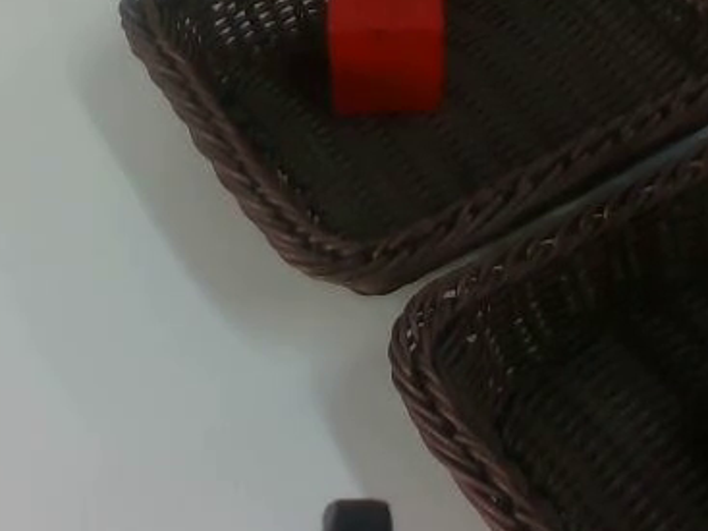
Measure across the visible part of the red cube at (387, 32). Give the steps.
True size ≈ 4.8 cm
Opposite edges: (328, 36), (443, 30)
Size in the image = sqrt((443 - 328)^2 + (36 - 30)^2) = 115 px
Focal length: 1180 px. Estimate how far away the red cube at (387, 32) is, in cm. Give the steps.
Depth = focal length * true size / size in the image = 1180 * 4.8 / 115 = 49.3 cm
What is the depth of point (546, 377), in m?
0.467
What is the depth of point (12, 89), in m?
0.571
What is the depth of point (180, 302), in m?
0.505
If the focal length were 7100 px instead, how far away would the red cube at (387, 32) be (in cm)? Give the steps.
Depth = focal length * true size / size in the image = 7100 * 4.8 / 115 = 296.3 cm
